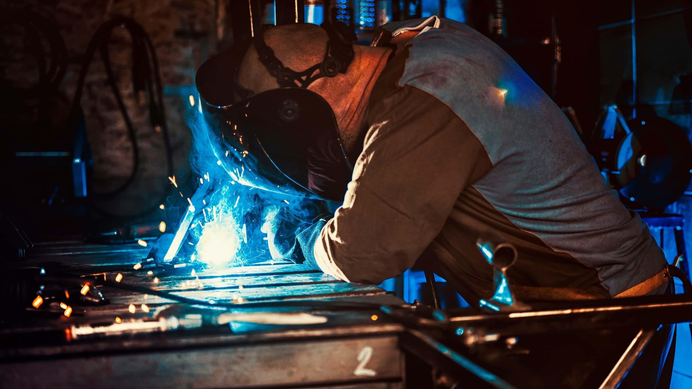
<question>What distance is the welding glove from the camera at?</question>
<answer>about 154 cm</answer>
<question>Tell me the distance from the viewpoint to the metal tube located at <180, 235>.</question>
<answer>about 157 cm</answer>
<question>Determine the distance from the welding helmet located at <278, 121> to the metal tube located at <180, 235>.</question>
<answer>about 39 cm</answer>
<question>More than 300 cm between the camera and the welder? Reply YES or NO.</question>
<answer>NO</answer>
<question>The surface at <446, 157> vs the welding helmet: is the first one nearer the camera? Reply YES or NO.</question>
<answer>YES</answer>
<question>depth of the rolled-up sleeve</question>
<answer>about 118 cm</answer>
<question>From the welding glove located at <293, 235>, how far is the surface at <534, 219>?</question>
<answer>about 54 cm</answer>
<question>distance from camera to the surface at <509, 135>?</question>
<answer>about 121 cm</answer>
